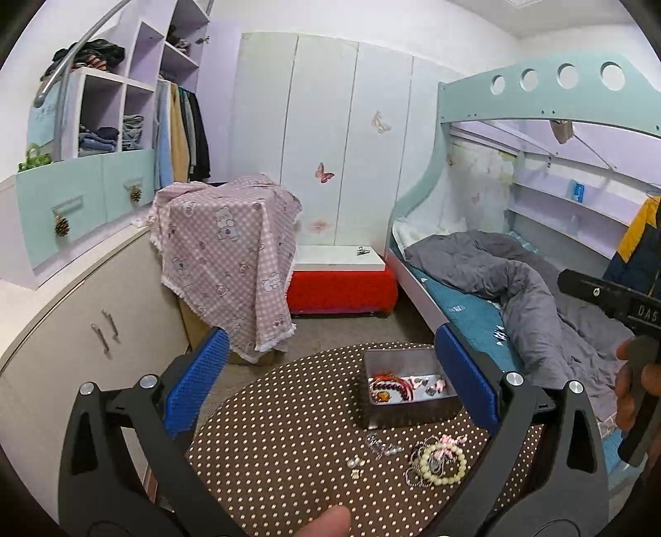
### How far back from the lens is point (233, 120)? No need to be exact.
Roughly 135 cm.

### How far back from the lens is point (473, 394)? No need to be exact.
Roughly 7 cm.

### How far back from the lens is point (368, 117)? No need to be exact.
Roughly 147 cm.

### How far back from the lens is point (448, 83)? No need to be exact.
Roughly 130 cm.

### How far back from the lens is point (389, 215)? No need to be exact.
Roughly 176 cm.

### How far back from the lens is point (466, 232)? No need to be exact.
Roughly 158 cm.

